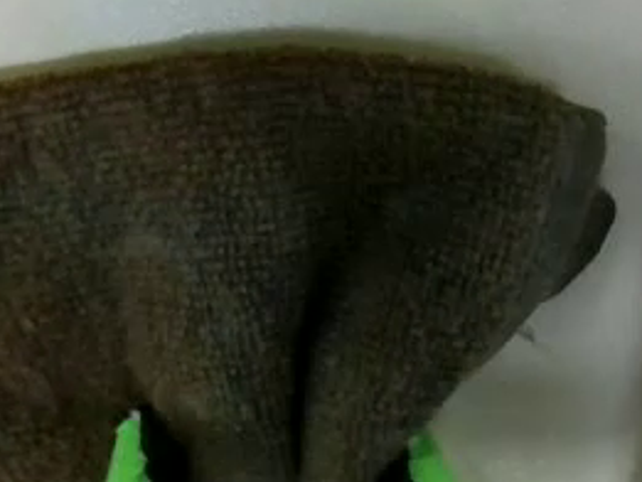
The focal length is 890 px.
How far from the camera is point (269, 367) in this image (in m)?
0.141

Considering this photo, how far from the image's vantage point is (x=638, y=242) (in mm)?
147

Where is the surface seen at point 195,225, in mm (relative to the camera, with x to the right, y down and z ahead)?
(-19, -2, 135)

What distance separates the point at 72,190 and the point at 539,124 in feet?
0.236

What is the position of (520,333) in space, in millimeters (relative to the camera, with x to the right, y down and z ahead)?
(34, 16, 152)

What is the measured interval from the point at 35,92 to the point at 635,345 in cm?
11.1

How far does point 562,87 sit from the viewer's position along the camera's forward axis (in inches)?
5.39

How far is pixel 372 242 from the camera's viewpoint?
0.137 metres

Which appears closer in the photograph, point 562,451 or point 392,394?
point 392,394

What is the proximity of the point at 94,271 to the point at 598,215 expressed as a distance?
82mm

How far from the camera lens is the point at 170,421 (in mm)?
146

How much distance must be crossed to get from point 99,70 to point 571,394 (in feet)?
0.325

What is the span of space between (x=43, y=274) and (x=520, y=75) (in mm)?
83

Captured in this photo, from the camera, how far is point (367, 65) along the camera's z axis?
5.09 inches

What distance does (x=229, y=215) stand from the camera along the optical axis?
13.4cm

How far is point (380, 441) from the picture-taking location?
140mm

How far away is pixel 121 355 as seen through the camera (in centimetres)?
14.6

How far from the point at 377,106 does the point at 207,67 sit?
2.6cm

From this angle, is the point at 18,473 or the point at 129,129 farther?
the point at 18,473

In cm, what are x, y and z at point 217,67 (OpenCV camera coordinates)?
(-1.5, -2.6, 13.0)

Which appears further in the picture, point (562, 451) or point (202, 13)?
point (562, 451)
